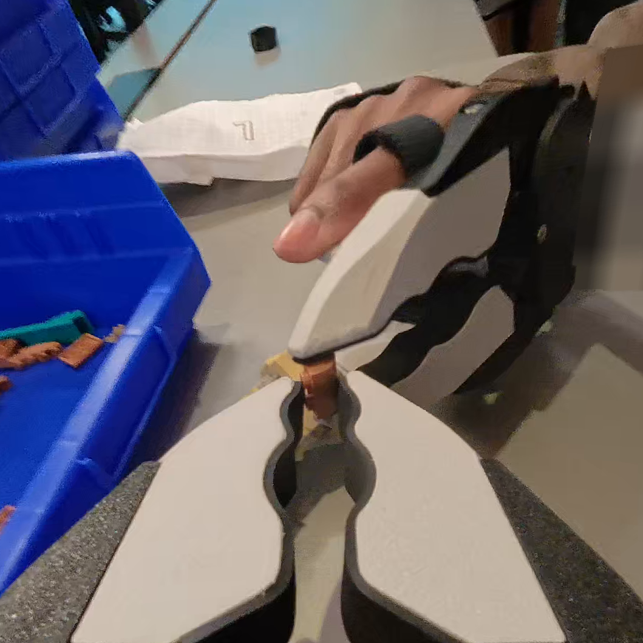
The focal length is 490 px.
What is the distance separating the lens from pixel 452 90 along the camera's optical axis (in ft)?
0.648

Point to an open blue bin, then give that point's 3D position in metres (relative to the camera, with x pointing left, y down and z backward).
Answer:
(116, 402), at (0.089, 0.037, -0.209)

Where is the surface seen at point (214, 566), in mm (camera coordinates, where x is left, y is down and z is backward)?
(16, 37, -68)

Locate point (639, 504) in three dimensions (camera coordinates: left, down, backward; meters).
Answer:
(-0.124, 0.072, -0.179)

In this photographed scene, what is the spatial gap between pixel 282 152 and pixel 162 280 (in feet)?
0.629

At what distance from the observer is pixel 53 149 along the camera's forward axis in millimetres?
400

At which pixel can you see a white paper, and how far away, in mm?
(229, 138), 472 mm

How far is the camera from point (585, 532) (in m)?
0.175

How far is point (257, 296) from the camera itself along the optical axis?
329mm

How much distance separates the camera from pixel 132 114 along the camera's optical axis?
87.0cm

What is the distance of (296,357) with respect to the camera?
134 millimetres

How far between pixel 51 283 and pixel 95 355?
0.172 ft

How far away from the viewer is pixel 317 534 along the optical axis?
193 millimetres

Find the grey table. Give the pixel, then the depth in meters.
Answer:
[589,497], 0.185 meters

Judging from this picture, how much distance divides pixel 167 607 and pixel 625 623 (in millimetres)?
62

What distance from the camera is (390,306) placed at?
139 millimetres

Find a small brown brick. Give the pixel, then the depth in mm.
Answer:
(318, 393), 135 mm
